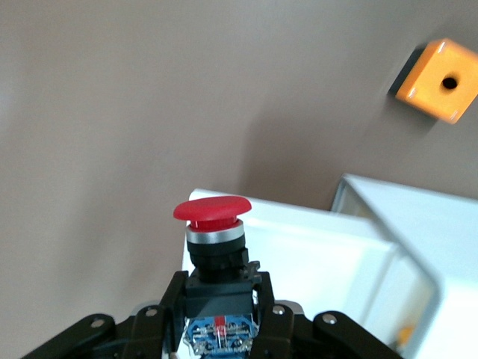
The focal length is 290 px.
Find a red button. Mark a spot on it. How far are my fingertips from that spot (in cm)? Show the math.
Where the fingertips would meet: at (221, 286), depth ≈ 16.4 cm
Red button: at (213, 213), depth ≈ 14.3 cm
Ahead = object depth - fingertip depth = 14.3 - 16.4 = -2.1 cm
Right of the fingertips ≈ -0.3 cm
Down from the fingertips ≈ -4.4 cm
Total distance = √(ahead² + right² + down²) = √((-2.1)² + (-0.3)² + (-4.4)²) = 4.9 cm
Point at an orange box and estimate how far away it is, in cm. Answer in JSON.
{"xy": [441, 84], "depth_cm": 36.2}
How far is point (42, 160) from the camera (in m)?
0.506
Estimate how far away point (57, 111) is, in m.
0.473
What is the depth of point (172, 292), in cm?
13.5
